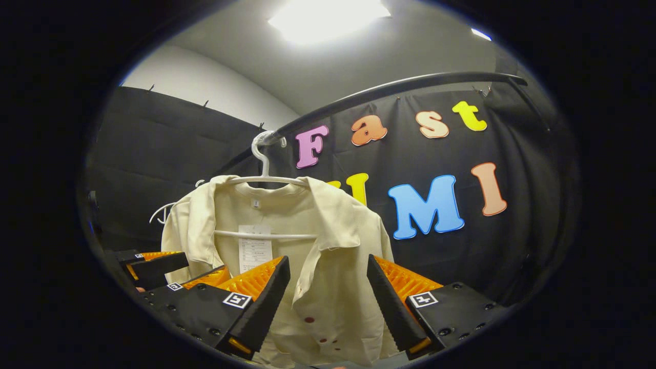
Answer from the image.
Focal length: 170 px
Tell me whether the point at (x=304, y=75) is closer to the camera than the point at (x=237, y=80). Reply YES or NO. NO
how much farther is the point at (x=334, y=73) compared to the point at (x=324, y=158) Depth difference is 2.2 feet.
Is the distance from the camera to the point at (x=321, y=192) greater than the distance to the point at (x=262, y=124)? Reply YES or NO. NO
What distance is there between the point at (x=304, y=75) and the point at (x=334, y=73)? Close to 1.3 feet.
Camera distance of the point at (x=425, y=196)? I'd estimate 2.3 feet.
